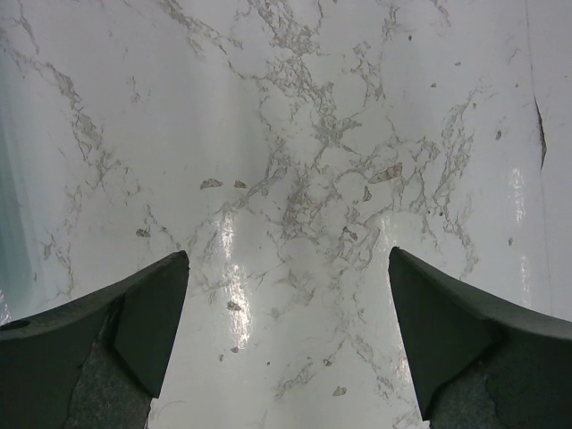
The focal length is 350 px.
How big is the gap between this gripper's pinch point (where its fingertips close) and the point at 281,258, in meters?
0.109

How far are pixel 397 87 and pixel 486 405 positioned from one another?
0.723ft

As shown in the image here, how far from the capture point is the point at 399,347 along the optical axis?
10.36 inches

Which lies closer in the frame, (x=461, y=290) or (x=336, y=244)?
(x=461, y=290)

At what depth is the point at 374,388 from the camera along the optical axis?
266 mm

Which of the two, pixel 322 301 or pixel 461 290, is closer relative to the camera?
pixel 461 290

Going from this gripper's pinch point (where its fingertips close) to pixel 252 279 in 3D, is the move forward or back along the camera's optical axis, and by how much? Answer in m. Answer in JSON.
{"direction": "forward", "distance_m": 0.109}

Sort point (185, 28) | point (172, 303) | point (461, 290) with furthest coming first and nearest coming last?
point (185, 28)
point (172, 303)
point (461, 290)

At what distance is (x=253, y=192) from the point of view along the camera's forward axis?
0.832 ft

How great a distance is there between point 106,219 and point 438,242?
0.799 feet

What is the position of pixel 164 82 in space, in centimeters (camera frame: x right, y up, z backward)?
(-9.0, 9.5, -24.7)

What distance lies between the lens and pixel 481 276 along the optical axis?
0.851 feet

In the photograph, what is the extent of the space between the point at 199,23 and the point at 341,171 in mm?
144

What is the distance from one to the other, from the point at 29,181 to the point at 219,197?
13.8 cm

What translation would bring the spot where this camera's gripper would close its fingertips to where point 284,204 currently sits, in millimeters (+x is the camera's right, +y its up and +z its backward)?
(-3, 27, -105)

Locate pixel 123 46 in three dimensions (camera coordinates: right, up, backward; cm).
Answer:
(-11.8, 12.0, -24.5)

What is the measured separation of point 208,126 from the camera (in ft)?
0.819

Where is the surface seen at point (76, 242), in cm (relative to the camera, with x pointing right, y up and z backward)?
(-15.8, -2.0, -25.5)

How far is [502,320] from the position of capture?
0.075 meters

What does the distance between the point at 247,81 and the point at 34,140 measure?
0.522 ft

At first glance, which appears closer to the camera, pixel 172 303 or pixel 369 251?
pixel 172 303

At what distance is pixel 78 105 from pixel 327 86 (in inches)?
7.03

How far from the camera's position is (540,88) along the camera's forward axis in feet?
0.817

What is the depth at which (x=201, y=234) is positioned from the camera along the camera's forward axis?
256mm

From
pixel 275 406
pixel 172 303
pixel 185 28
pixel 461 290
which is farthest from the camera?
pixel 275 406

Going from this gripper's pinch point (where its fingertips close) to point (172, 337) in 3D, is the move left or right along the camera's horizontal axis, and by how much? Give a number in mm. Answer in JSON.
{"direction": "left", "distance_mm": 41}

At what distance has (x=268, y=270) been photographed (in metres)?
0.258
